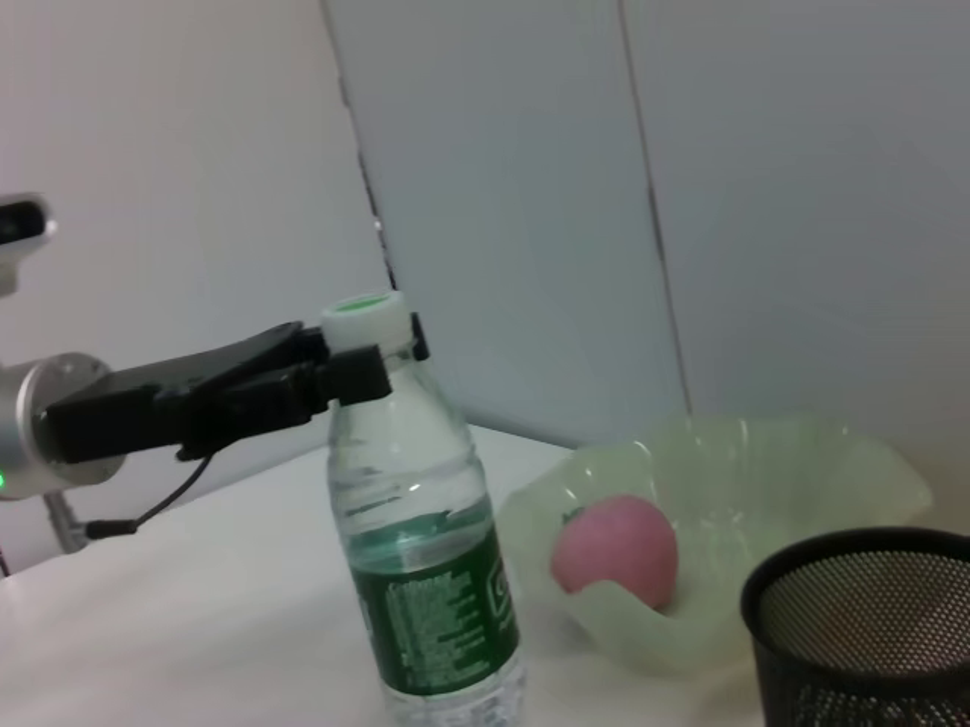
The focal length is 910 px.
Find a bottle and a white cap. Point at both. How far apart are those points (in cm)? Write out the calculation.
Bottle: pixel (409, 496), depth ≈ 36.7 cm
White cap: pixel (375, 318), depth ≈ 36.9 cm
Gap across the image ≈ 7.3 cm
Depth gap = 36.9 − 36.7 = 0.2 cm
Straight-line distance = √(gap across the image² + depth gap²) = √(7.3² + 0.2²) = 7.3 cm
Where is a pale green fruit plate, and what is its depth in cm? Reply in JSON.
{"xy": [746, 488], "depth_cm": 54.3}
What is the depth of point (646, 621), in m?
0.39
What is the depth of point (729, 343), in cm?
56.3
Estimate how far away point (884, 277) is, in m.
0.46
